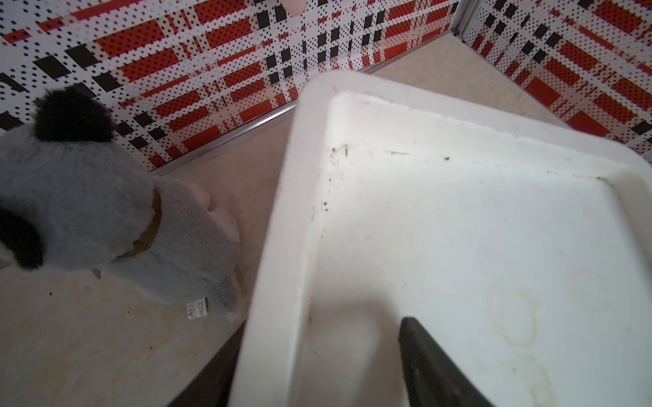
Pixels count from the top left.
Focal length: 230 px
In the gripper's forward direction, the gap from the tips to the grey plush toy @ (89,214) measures 9 cm.
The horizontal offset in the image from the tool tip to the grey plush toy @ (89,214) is 18 cm left.
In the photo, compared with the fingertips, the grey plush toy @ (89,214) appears higher.
